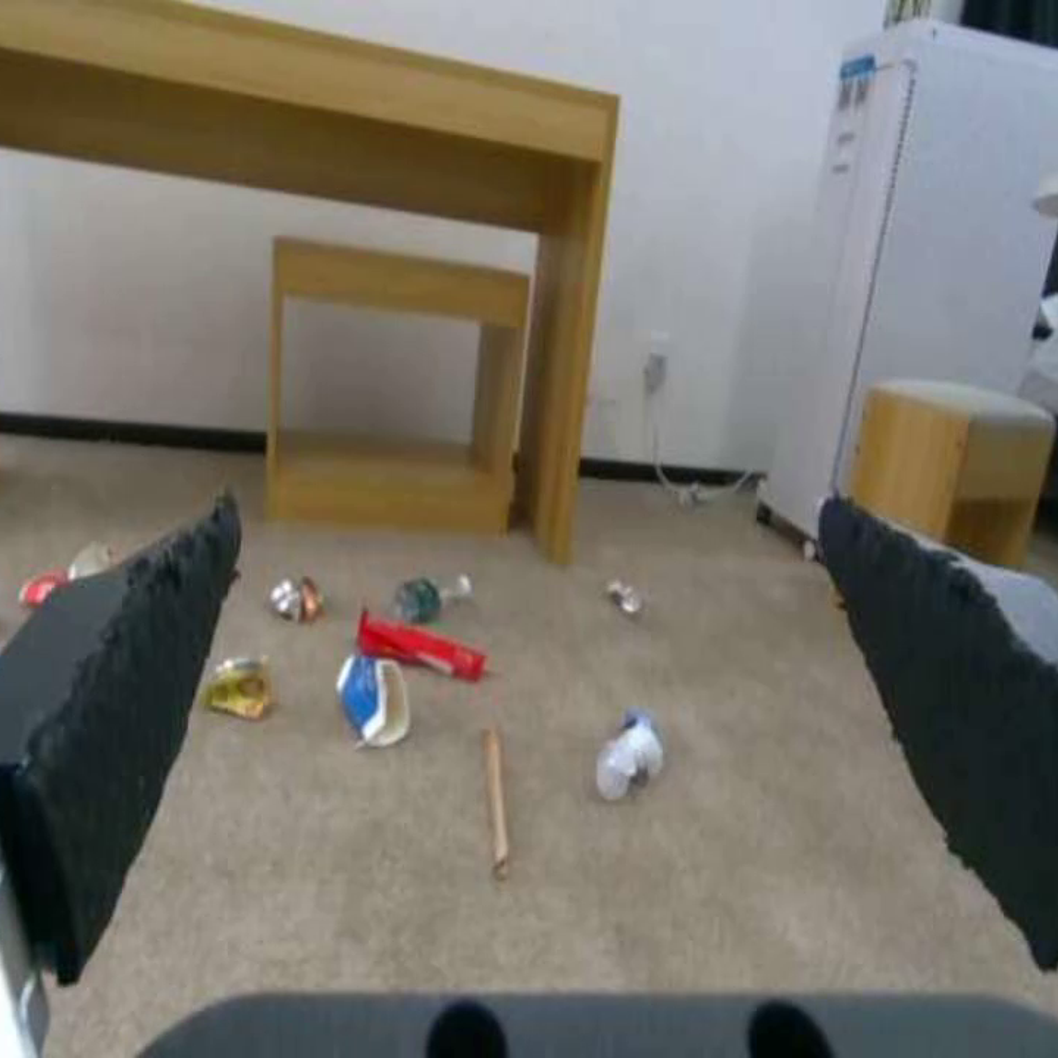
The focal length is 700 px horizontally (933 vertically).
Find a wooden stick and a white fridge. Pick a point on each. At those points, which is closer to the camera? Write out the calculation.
Wooden stick: pixel (491, 732), depth ≈ 100.6 cm
White fridge: pixel (927, 247), depth ≈ 170.6 cm
Depths: 100.6 < 170.6
Closer to the camera: wooden stick
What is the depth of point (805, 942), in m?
0.782
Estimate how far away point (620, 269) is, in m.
2.144
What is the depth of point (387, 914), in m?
0.736
